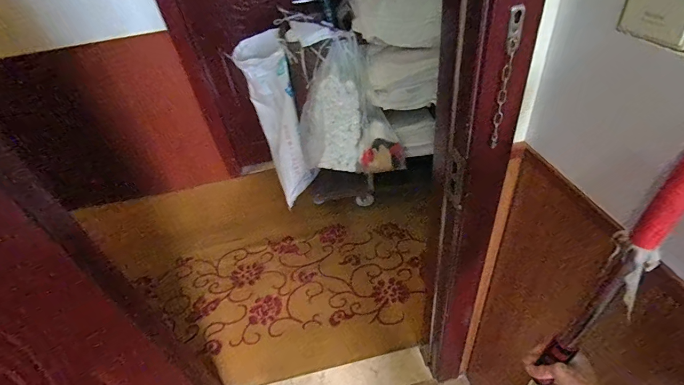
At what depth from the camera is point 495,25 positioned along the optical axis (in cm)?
49.7

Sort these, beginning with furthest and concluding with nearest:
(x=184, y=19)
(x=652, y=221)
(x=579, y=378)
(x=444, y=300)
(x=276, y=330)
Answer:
(x=184, y=19)
(x=276, y=330)
(x=444, y=300)
(x=579, y=378)
(x=652, y=221)

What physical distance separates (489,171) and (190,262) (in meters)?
1.642

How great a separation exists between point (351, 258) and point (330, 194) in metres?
0.397

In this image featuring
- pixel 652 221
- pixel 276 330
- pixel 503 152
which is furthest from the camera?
pixel 276 330

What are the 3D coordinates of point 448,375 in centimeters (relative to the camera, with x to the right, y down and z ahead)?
(39.3, 67.7, 129.4)

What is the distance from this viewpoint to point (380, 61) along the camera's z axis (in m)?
1.343

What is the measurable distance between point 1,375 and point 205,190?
164.3cm

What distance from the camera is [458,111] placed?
25.04 inches

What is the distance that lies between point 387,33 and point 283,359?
4.390ft

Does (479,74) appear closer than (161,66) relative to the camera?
Yes

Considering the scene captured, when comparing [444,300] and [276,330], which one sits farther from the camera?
[276,330]

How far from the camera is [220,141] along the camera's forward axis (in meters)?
2.190

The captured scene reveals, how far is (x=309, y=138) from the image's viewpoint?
157.8 centimetres

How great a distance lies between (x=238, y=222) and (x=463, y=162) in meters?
1.549

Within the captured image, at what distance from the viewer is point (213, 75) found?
1.987 metres

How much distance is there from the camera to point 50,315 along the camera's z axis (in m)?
0.603

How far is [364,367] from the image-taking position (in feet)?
4.503

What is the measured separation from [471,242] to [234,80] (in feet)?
5.525

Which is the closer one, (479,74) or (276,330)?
(479,74)

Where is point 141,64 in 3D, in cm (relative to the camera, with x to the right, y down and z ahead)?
(-108.6, -69.4, 189.5)

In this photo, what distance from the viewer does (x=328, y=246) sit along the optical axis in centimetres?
184.1

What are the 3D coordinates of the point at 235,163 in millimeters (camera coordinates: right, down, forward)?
(-684, -183, 2251)
